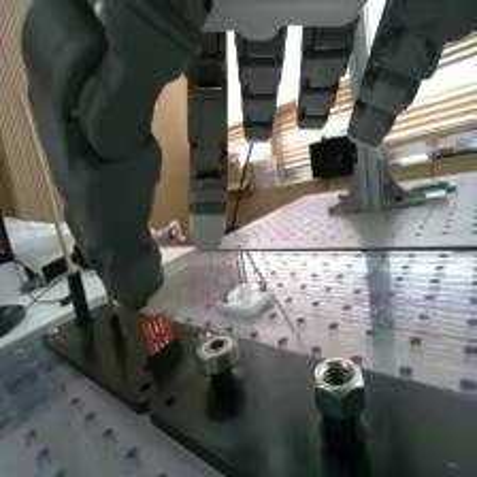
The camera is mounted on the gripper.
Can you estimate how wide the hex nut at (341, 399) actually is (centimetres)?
around 1.7 cm

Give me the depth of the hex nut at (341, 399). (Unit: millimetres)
around 105 mm

